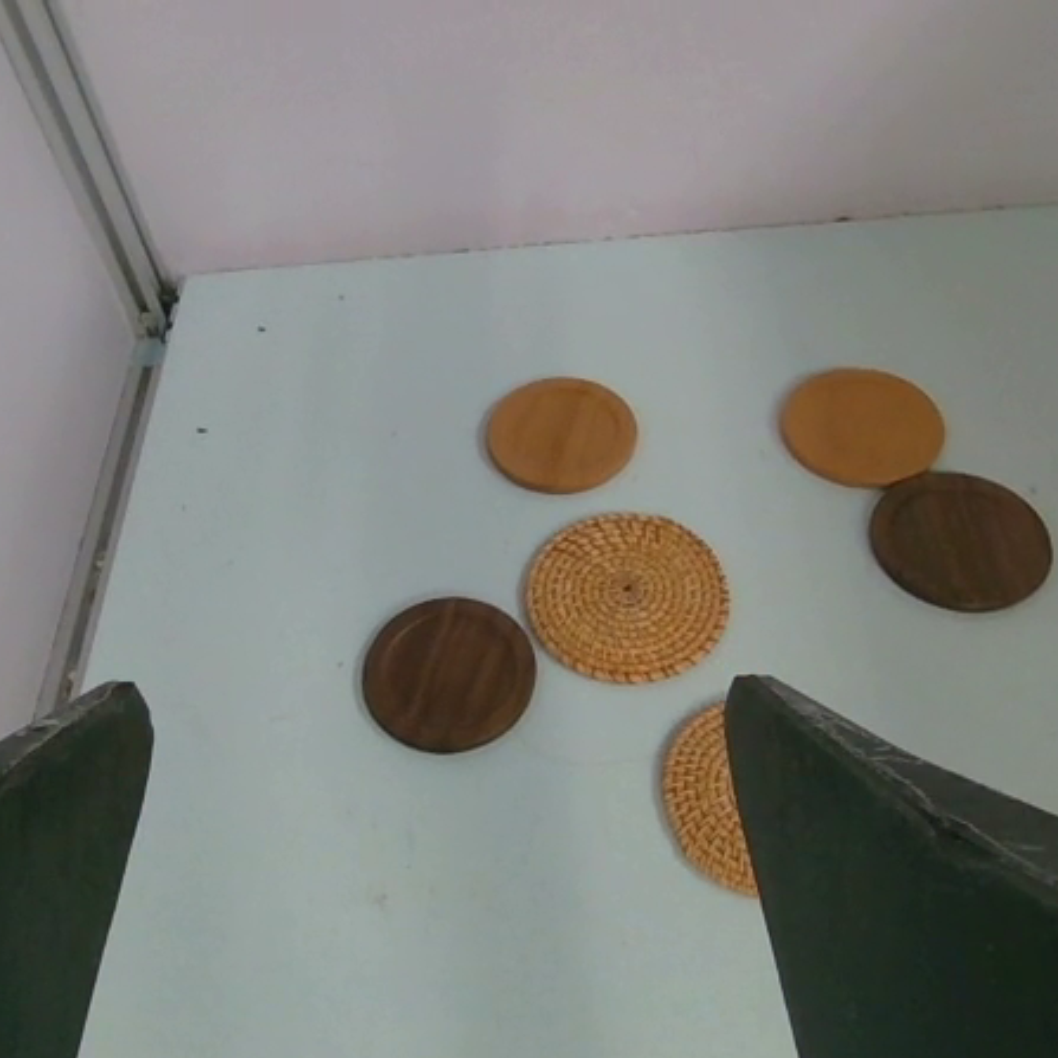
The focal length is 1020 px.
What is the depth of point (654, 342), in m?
0.65
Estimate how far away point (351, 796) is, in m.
0.49
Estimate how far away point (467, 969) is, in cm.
44.2
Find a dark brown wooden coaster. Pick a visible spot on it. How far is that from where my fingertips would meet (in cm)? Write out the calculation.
Where the fingertips would meet: at (431, 700), depth ≈ 14.9 cm
Dark brown wooden coaster: at (453, 668), depth ≈ 52.3 cm
Ahead = object depth - fingertip depth = 52.3 - 14.9 = 37.4 cm
Right of the fingertips ≈ 0.7 cm
Down from the fingertips ≈ 3.2 cm
Total distance = √(ahead² + right² + down²) = √(37.4² + 0.7² + 3.2²) = 37.5 cm
